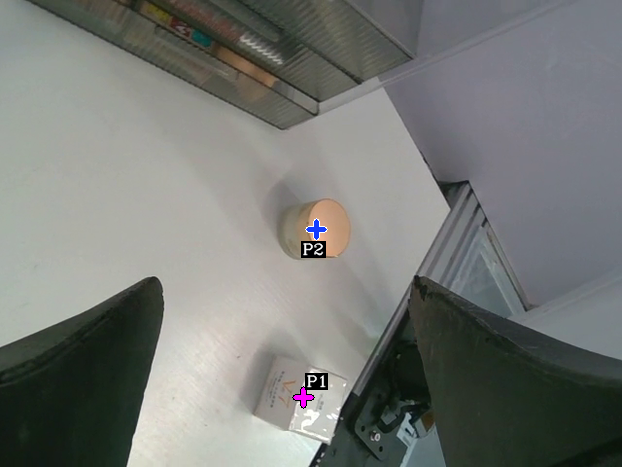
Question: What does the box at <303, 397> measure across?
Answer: About 7.2 centimeters

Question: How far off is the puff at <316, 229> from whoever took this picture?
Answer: About 38.4 centimeters

